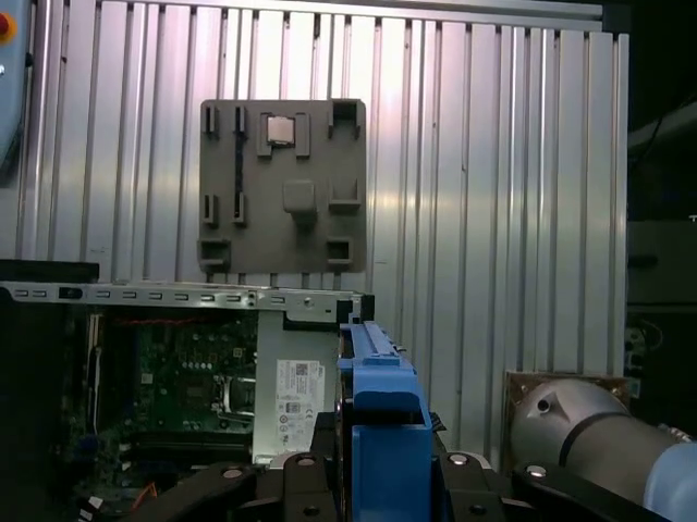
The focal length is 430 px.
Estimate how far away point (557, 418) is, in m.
0.49
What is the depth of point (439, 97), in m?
0.56
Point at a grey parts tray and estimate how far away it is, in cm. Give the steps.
Location: (281, 162)
Edge pixels: (282, 101), (282, 272)
Size in the image = 272 - 101 = 171 px
Physical size ≈ 21.5 cm
Distance = focal length × physical size / size in the image = 430 × 21.5 / 171 = 54.1 cm
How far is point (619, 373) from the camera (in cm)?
55.5
